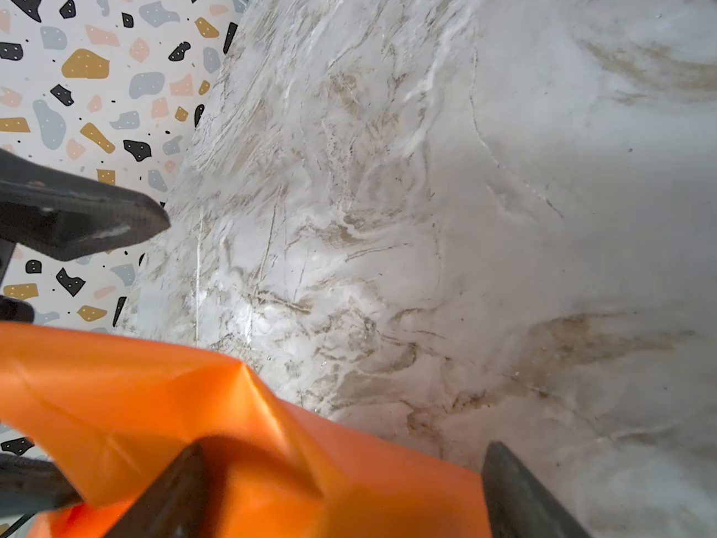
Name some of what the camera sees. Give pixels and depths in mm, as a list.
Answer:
- paper (340, 525): 76 mm

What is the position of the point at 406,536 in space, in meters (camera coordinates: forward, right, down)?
(0.087, 0.011, 0.056)

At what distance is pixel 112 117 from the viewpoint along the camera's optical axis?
57.1 cm

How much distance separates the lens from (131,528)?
67 mm

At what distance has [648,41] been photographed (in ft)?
0.57

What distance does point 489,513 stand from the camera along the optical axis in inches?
3.80

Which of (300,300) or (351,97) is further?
(351,97)

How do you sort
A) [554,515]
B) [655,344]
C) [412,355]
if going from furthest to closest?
[412,355]
[655,344]
[554,515]

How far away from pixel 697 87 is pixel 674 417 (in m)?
0.12

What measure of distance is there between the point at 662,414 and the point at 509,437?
0.185ft

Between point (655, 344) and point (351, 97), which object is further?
point (351, 97)

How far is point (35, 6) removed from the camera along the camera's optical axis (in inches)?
18.95

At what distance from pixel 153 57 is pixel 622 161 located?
2.220 feet

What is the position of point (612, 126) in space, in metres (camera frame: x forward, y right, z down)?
(0.175, 0.118, -0.062)

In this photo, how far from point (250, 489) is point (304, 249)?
0.763 ft

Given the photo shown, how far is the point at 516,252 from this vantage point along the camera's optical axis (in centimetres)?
18.9

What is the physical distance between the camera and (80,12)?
51.2cm

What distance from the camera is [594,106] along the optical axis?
0.600 ft
